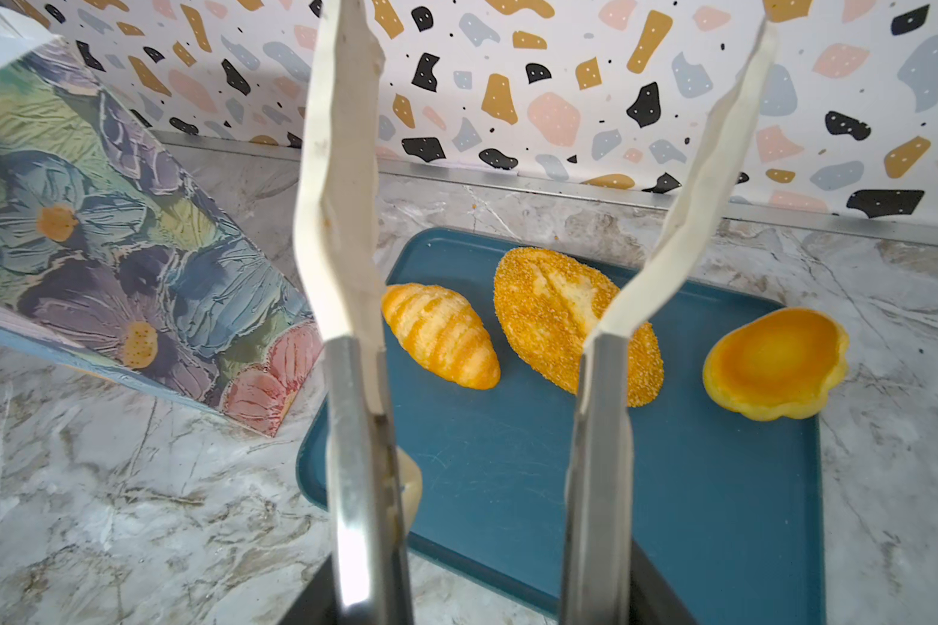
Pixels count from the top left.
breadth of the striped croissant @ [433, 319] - 0.063m
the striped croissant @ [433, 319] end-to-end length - 0.114m
